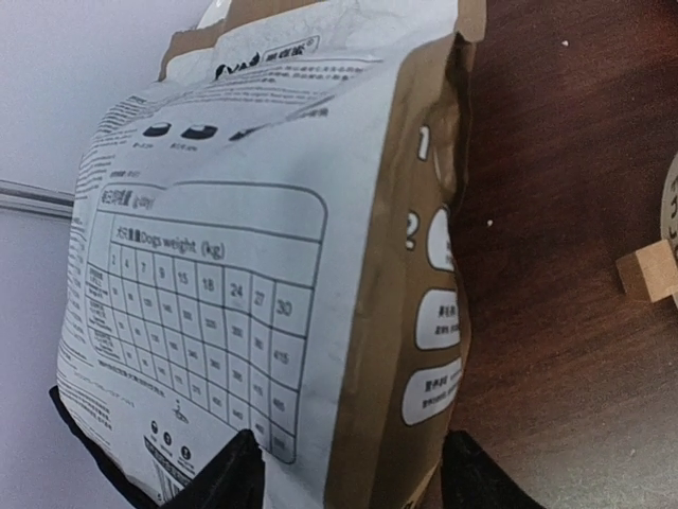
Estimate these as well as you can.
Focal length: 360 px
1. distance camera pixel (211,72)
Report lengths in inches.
8.1 in
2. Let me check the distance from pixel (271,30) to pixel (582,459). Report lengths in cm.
29.1 cm
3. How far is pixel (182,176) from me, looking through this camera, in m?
0.106 m
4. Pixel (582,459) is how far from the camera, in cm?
13.7 cm
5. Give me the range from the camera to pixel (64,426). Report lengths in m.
0.294 m
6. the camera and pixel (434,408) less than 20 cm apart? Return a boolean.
true
